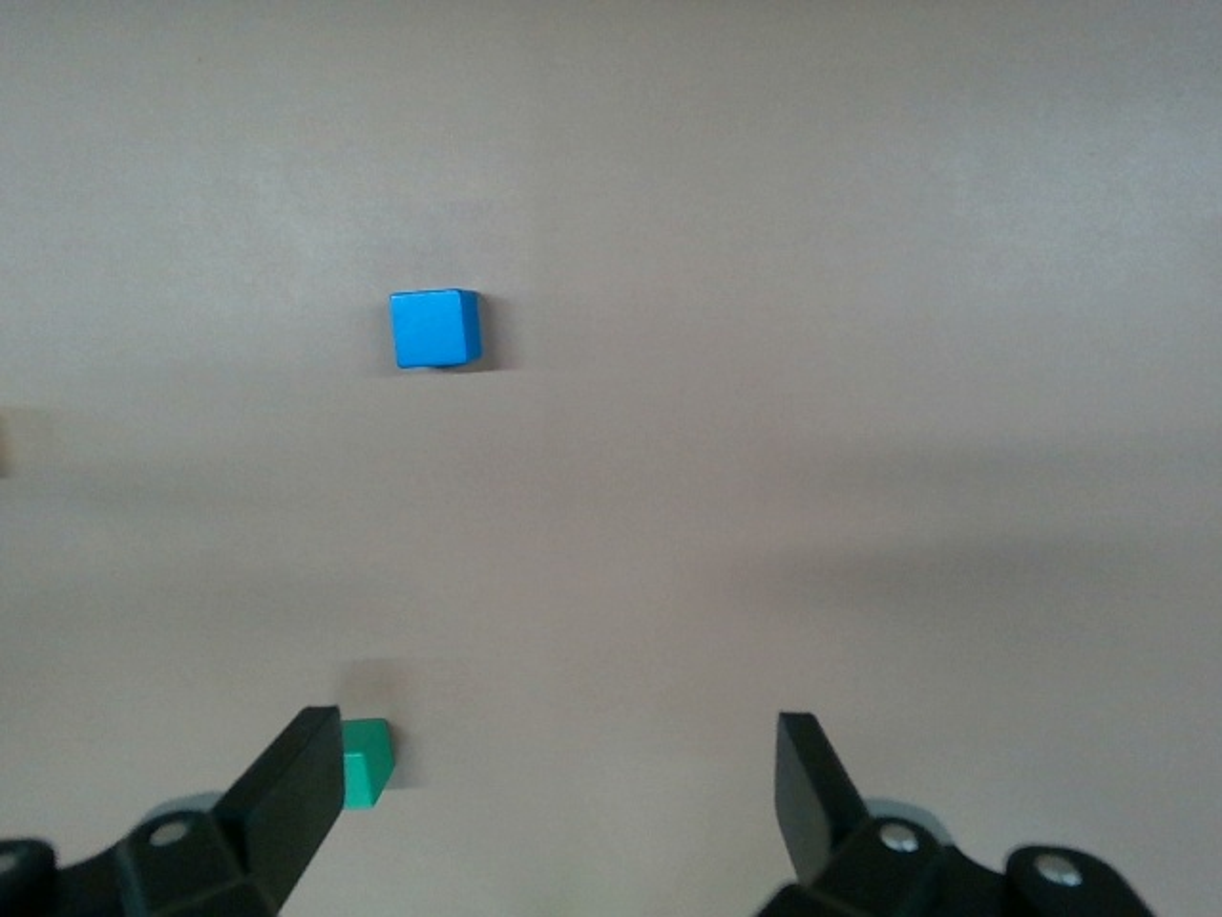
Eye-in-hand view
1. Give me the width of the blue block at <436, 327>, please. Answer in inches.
About 2.5 in, judging by the image.
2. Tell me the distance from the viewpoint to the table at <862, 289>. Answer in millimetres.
About 521 mm from the camera.
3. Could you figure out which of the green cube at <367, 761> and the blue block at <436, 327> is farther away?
the green cube
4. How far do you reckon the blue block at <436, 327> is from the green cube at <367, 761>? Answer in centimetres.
Just about 34.0 cm.
